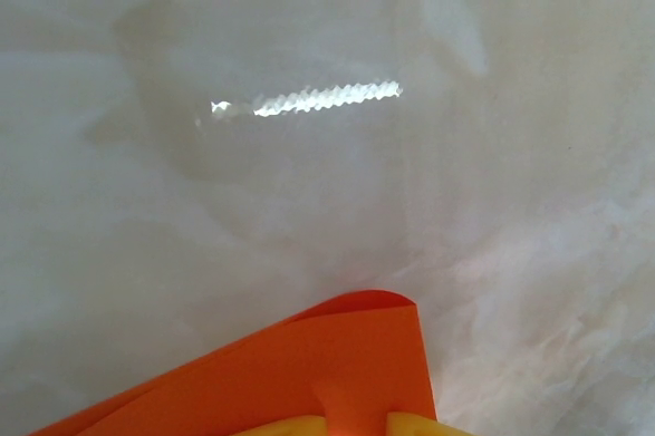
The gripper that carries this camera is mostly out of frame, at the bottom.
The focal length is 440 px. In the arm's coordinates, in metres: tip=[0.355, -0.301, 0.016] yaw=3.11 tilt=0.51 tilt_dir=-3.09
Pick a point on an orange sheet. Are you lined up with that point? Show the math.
Orange sheet: at (334, 368)
Going straight down, the gripper lands at: (351, 431)
Gap right in the image ≈ -0.005 m
Gap up in the image ≈ 0.018 m
Image right, in the arm's axes = (cos(yaw), sin(yaw)) = (cos(3.11), sin(3.11)) = (-1.000, 0.032)
Image up, in the arm's axes = (-sin(yaw), cos(yaw)) = (-0.032, -1.000)
Move = gap right · image right + gap up · image up = -0.005 · (-1.000, 0.032) + 0.018 · (-0.032, -1.000) = (0.004, -0.018) m
New position = tip + move = (0.355, -0.301) + (0.004, -0.018) = (0.359, -0.319) m
Length of the move = √(0.004² + (-0.018)²) = 0.018 m
Lined up (within 0.02 m)? 0.018 < 0.02, so yes
